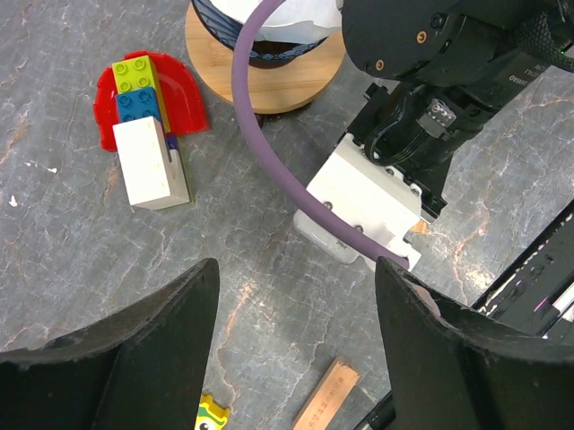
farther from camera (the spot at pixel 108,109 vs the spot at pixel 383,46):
The spot at pixel 108,109.
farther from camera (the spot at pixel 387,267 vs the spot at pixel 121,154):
The spot at pixel 121,154.
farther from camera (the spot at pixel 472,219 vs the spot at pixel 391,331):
The spot at pixel 472,219.
